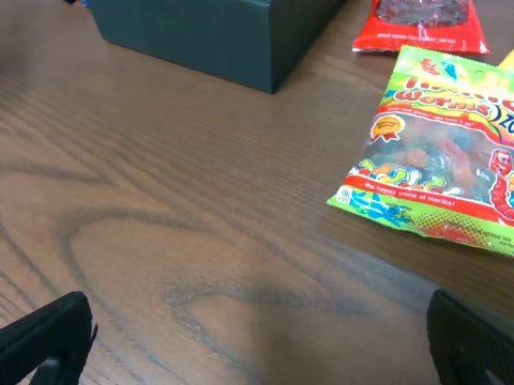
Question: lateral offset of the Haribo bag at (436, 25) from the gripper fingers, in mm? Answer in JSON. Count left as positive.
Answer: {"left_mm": -158}

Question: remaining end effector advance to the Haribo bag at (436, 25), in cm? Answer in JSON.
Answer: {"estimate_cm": 26}

